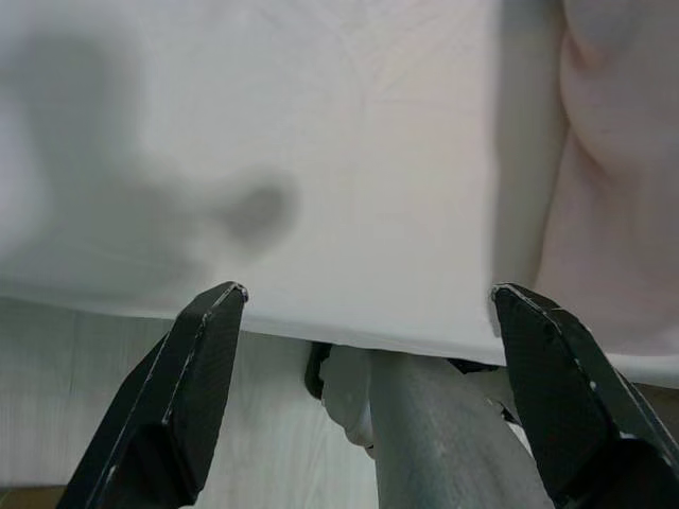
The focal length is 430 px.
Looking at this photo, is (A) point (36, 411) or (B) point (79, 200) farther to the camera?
(A) point (36, 411)

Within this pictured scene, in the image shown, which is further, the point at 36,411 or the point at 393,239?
the point at 36,411

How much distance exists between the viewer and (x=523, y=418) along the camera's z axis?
0.299 ft

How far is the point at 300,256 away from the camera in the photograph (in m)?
0.22

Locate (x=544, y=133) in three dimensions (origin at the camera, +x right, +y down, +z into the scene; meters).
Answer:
(0.105, -0.062, 0.225)

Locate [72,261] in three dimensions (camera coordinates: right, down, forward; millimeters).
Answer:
(-134, 5, 211)

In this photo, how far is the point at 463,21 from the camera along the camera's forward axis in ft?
0.69

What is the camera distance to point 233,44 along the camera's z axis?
204 mm

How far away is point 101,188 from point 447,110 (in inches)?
6.82

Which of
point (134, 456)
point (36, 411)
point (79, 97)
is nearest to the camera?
point (134, 456)

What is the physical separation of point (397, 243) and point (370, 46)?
0.318 feet

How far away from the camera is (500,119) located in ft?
0.72

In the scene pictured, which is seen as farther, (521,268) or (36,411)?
(36,411)

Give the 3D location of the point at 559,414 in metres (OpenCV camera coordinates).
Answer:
(0.040, 0.030, 0.079)

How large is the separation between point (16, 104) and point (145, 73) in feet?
0.20

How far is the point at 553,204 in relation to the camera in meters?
0.23

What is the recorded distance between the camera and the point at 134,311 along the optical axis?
21.7 cm

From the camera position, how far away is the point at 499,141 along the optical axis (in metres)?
0.22

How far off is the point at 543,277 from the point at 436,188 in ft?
0.24

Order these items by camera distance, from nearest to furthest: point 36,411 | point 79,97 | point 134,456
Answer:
point 134,456 < point 79,97 < point 36,411

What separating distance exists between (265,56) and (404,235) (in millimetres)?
110

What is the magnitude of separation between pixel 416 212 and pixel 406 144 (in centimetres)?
3.4

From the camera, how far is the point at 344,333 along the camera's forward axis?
222mm
